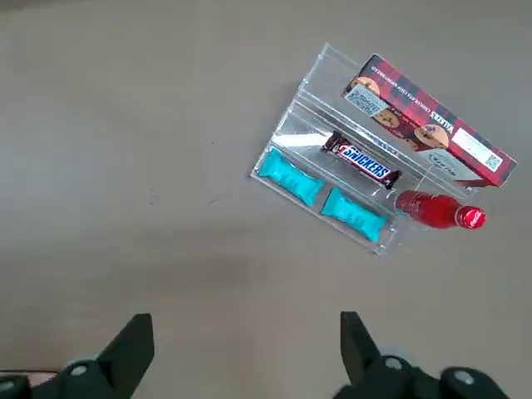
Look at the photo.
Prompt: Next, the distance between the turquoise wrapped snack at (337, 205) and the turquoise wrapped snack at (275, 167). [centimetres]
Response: roughly 13.8 cm

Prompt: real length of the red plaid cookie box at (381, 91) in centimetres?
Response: roughly 23.7 cm

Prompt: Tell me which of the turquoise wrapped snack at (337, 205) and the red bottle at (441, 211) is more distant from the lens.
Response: the turquoise wrapped snack

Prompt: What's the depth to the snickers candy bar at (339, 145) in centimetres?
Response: roughly 54.6 cm

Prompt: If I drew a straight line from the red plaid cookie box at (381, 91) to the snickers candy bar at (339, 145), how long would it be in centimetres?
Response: roughly 15.1 cm

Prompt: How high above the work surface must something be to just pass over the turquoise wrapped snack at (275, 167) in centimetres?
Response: roughly 4.1 cm

